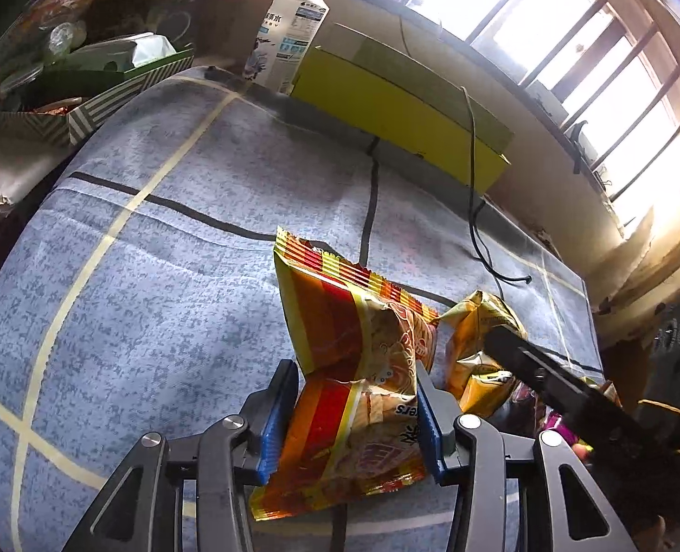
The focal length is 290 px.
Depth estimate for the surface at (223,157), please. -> roughly 19.5 centimeters
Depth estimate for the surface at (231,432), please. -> roughly 6.9 centimeters
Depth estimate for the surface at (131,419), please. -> roughly 8.3 centimeters
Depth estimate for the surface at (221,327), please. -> roughly 12.2 centimeters
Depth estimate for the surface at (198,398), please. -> roughly 10.3 centimeters
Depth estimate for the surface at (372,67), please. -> roughly 23.8 centimeters
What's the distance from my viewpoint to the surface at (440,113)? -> roughly 26.3 centimeters
